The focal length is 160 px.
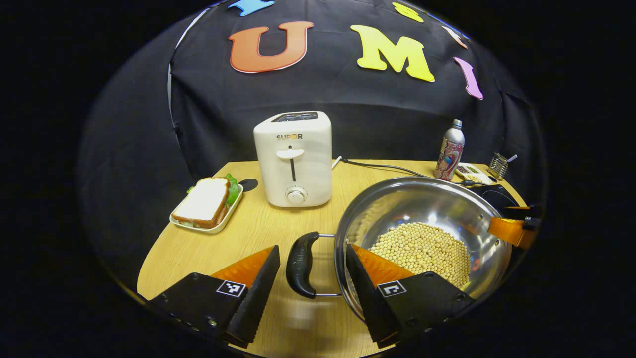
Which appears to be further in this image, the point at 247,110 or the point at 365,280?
the point at 247,110

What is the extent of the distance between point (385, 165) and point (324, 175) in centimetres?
23.1

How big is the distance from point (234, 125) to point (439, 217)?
615 mm

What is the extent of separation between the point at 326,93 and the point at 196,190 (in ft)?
1.549

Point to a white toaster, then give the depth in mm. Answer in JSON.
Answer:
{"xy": [294, 156], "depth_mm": 204}

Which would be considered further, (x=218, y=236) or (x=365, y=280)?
(x=218, y=236)

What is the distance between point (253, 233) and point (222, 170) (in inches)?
11.49

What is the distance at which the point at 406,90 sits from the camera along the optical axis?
1.371 ft

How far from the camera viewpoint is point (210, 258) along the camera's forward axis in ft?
0.532

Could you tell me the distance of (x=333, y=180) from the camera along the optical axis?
13.82 inches

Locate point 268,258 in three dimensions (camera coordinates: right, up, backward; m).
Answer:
(-0.040, -0.073, -0.115)

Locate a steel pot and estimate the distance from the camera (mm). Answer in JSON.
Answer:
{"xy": [422, 199], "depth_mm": 207}

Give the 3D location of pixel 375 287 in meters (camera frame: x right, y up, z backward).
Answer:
(0.036, -0.073, -0.071)

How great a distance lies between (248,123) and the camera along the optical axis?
1.505ft

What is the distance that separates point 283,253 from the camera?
186 millimetres

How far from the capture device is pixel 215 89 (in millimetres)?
372

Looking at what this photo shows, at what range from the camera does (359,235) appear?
179 mm

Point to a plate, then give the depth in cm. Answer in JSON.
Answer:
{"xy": [213, 229], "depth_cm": 19.6}

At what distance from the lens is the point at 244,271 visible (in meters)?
0.090

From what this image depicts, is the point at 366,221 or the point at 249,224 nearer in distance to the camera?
the point at 366,221

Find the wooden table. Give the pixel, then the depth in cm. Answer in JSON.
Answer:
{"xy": [258, 223], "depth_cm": 23.3}
